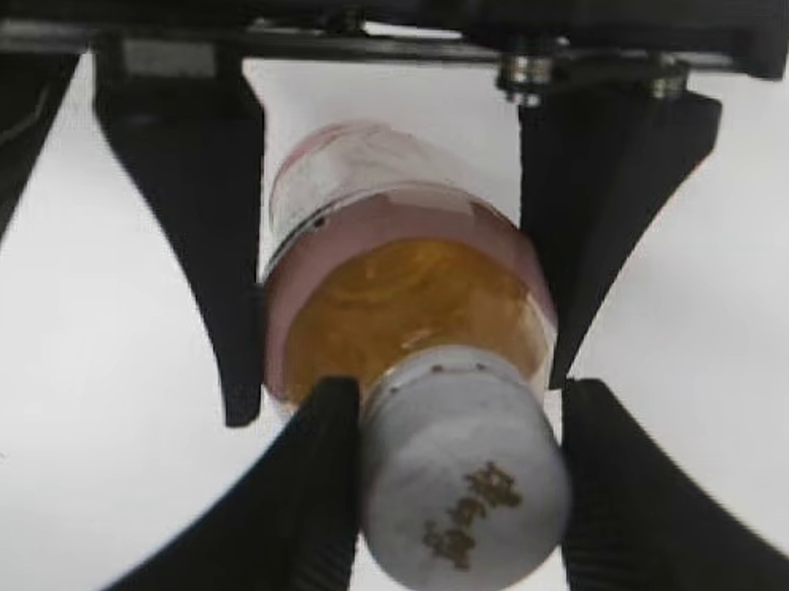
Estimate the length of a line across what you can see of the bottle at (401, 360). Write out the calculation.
True size ≈ 5.5 cm
Opposite edges: (266, 372), (550, 348)
Size in pixels = sqrt((550 - 266)^2 + (372 - 348)^2) = 285 px
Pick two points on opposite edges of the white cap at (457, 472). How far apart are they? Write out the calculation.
True size ≈ 2.7 cm
Opposite edges: (361, 472), (565, 472)
Size in pixels = 565 - 361 = 204 px
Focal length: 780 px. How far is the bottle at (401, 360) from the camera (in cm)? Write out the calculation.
Depth = focal length * true size / size in pixels = 780 * 5.5 / 285 = 15.1 cm
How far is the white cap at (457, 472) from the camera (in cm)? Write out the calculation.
Depth = focal length * true size / size in pixels = 780 * 2.7 / 204 = 10.3 cm
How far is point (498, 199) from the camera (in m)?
0.328
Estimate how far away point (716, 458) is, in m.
0.383
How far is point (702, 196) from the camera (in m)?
0.347
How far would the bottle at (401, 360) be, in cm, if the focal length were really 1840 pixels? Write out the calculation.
Depth = focal length * true size / size in pixels = 1840 * 5.5 / 285 = 35.5 cm
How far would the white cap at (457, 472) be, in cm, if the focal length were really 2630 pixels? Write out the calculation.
Depth = focal length * true size / size in pixels = 2630 * 2.7 / 204 = 34.8 cm
